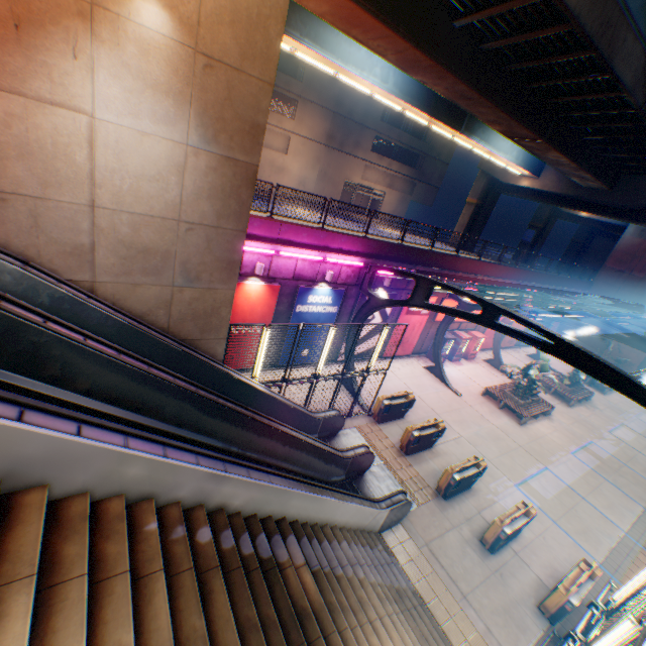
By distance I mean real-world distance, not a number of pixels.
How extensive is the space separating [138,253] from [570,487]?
19192mm

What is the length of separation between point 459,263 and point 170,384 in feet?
60.3

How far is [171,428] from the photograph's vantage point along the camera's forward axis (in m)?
6.41

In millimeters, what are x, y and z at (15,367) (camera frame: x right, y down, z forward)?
(-4338, 634, 4559)

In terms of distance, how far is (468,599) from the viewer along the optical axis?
905 cm

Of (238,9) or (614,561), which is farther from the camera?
(614,561)

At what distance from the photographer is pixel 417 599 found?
845 cm

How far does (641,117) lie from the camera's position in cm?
1435

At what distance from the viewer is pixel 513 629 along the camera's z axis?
869 centimetres

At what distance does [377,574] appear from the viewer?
25.4 feet

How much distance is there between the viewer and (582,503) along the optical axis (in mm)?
13898

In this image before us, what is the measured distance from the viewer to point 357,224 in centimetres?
2983

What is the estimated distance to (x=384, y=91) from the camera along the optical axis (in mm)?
16906

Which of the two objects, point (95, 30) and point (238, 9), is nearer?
point (95, 30)

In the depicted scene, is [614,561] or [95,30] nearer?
[95,30]

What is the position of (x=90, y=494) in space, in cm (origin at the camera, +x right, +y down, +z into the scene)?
(-275, 203, 382)

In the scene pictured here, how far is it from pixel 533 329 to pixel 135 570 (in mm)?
10281

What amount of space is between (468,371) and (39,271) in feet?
75.6

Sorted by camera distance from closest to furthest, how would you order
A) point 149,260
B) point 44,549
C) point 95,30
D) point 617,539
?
1. point 44,549
2. point 95,30
3. point 149,260
4. point 617,539

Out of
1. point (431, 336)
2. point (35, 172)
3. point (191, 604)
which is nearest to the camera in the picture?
point (191, 604)

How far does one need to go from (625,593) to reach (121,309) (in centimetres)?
1239

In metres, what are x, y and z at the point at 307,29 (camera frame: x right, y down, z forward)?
(-0.67, -12.62, 13.91)

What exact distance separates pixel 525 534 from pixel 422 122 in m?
21.8
